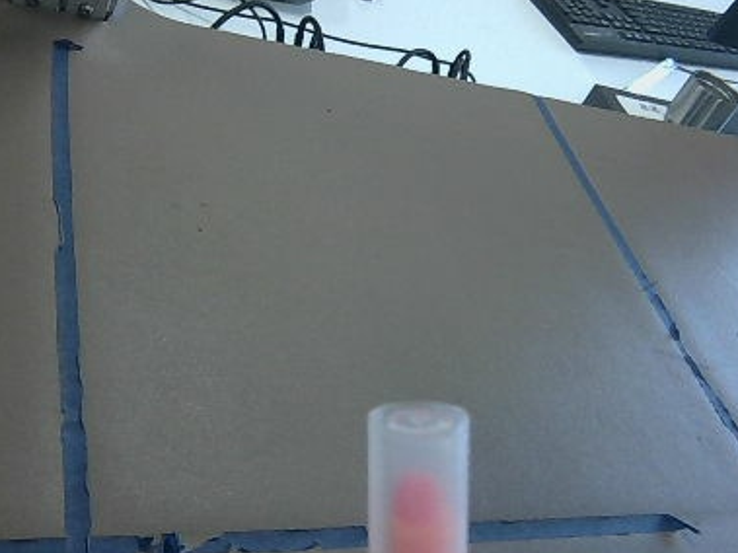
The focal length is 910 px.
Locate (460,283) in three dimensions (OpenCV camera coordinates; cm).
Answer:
(5.7, 0.4, 56.4)

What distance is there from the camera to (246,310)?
1.561 ft

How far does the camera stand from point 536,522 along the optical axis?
0.456m

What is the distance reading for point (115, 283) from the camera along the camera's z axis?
0.454 m

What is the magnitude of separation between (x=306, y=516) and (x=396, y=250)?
0.666 ft

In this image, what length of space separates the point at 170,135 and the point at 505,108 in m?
0.310

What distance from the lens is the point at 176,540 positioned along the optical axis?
37.1 centimetres

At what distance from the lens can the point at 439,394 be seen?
0.490 metres

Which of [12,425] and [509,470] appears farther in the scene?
[509,470]

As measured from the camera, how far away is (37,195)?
0.474 metres

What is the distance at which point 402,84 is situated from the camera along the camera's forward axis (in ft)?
2.320

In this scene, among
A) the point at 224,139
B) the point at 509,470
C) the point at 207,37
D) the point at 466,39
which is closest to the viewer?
the point at 509,470

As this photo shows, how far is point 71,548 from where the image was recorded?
354 millimetres

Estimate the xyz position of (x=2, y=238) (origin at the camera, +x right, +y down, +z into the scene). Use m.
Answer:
(-0.181, -0.019, 0.445)

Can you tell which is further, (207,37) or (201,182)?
(207,37)

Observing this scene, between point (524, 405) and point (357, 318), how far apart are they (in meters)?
0.105

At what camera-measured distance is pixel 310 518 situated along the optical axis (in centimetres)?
40.6

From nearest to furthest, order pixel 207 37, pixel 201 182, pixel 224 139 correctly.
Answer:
pixel 201 182 < pixel 224 139 < pixel 207 37

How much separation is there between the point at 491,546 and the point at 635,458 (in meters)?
0.125

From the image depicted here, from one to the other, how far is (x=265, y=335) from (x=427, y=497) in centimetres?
30.5

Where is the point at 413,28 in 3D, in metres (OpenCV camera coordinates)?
(0.051, -0.283, 1.017)

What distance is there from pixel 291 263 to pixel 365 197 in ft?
0.307

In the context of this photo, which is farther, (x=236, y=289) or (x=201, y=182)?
(x=201, y=182)
